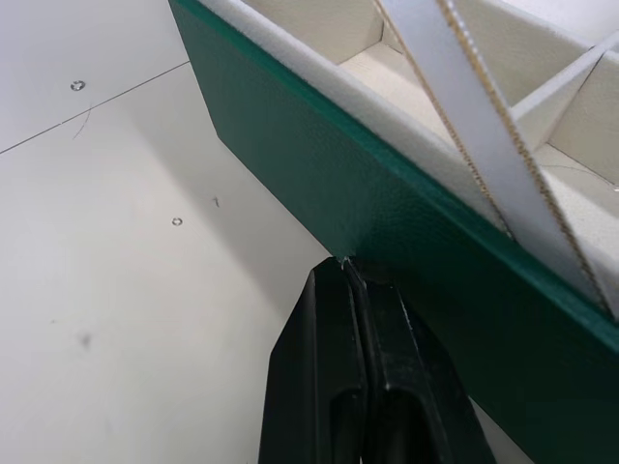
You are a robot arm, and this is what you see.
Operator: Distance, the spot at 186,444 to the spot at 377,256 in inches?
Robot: 2.6 inches
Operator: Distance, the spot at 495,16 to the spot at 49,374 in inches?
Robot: 6.6 inches
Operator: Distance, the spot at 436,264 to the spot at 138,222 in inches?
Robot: 4.0 inches
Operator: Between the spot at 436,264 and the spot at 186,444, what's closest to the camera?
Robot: the spot at 436,264
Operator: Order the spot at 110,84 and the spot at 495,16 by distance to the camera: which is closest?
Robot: the spot at 495,16
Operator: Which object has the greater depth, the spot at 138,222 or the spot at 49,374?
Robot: the spot at 138,222
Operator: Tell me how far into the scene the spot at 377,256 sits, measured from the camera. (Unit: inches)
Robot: 3.5 inches
